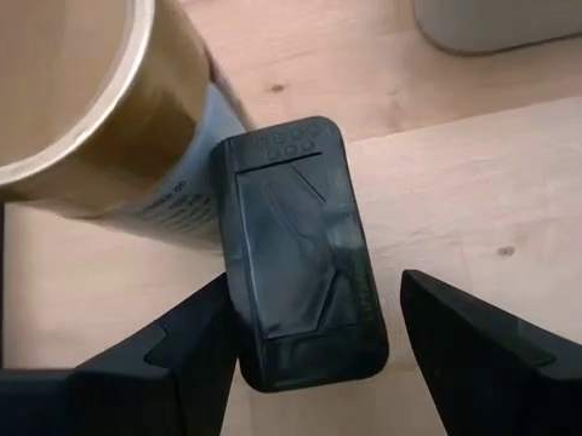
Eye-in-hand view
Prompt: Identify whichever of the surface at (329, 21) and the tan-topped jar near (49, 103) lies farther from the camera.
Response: That's the surface at (329, 21).

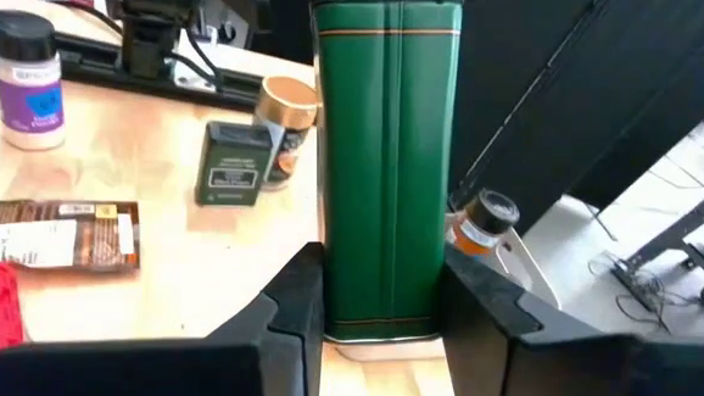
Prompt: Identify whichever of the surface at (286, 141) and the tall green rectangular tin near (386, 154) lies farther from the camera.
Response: That's the surface at (286, 141).

